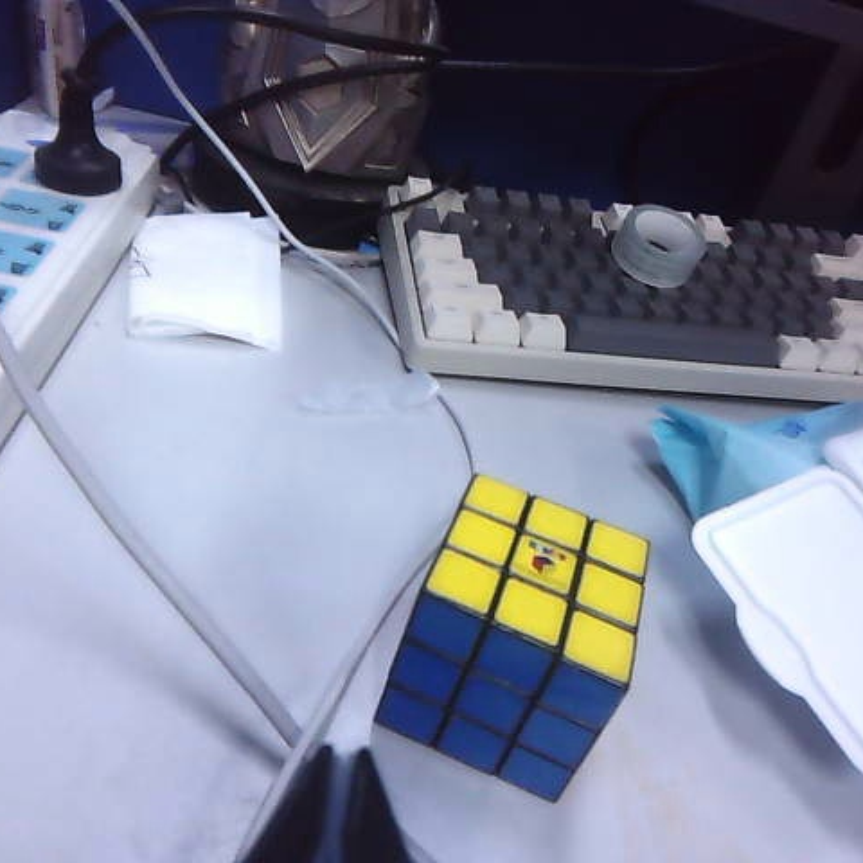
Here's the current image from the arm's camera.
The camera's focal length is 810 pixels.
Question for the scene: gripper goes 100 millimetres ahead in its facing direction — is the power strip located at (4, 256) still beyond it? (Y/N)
Y

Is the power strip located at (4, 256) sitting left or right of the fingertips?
left

